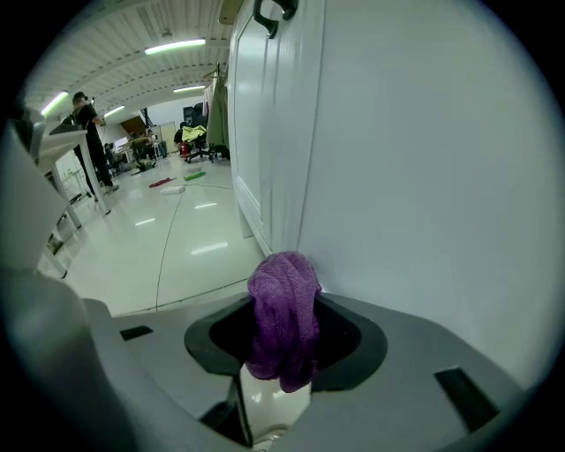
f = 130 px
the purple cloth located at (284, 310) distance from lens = 8 cm
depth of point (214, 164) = 170 cm
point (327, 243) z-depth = 8 cm
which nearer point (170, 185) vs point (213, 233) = Point (213, 233)
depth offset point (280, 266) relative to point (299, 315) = 2 cm
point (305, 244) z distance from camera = 11 cm
